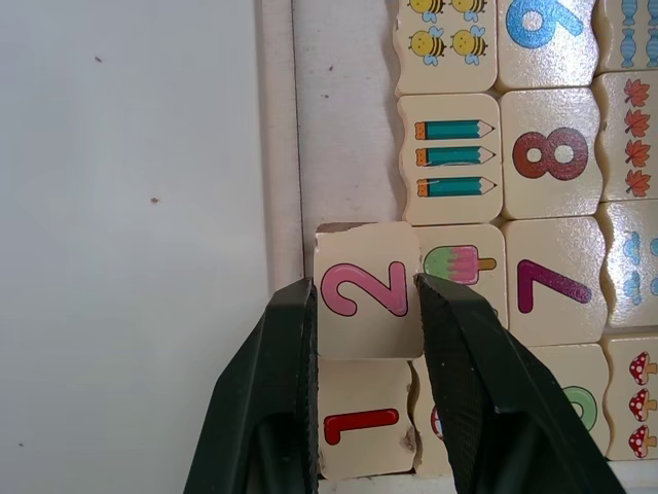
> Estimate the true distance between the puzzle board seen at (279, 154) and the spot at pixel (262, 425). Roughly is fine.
0.08 m
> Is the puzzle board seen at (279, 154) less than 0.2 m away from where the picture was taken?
yep
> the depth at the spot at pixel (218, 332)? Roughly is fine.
0.12 m
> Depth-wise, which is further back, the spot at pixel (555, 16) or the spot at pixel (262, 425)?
the spot at pixel (555, 16)
